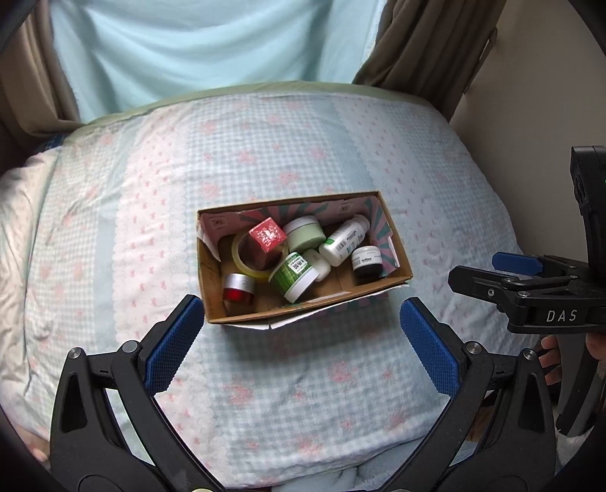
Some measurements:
If the box drawn around the tape roll at (x=261, y=275) is expanded until it covers the white bottle at (x=352, y=231) too, which vertical edge of the box stays where it was, the left or right one?
1) left
2) right

1

Sweeping your eyes right to left across the picture, which one do you see second, the tape roll at (x=261, y=275) or the white bottle at (x=352, y=231)?
1) the tape roll
2) the white bottle

1

